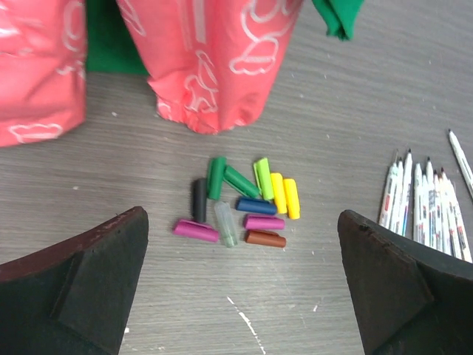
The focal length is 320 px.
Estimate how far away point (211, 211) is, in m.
0.308
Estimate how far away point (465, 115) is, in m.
0.446
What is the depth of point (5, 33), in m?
0.158
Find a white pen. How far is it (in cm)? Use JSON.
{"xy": [460, 154], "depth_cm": 42.4}
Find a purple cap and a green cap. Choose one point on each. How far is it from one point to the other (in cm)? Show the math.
Purple cap: pixel (191, 229), depth ≈ 28.9 cm
Green cap: pixel (235, 179), depth ≈ 30.8 cm
Offset in the image plane ≈ 6.0 cm
Depth offset = 30.8 − 28.9 = 1.9 cm
Total distance = √(offset in the image plane² + depth offset²) = √(6.0² + 1.9²) = 6.3 cm
